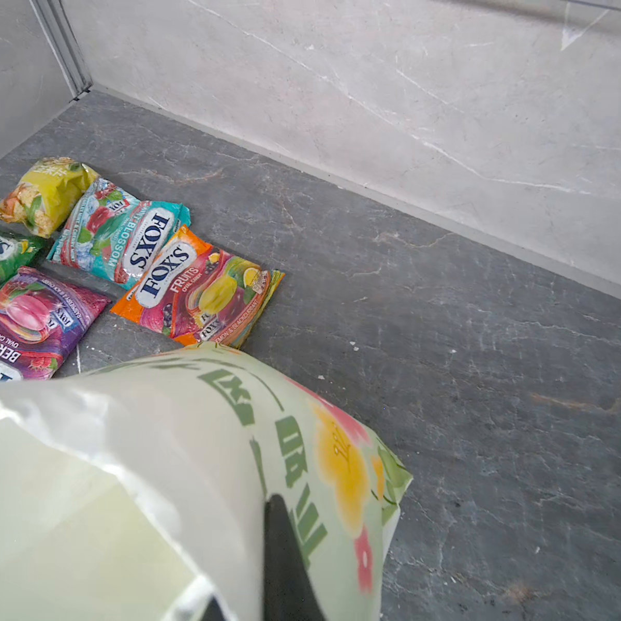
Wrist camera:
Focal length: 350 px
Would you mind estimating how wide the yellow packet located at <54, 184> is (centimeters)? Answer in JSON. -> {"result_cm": 10.6}
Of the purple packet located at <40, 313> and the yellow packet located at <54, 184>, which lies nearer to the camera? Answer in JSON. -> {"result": "purple packet"}
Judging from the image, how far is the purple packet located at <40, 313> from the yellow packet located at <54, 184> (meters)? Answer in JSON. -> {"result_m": 0.170}
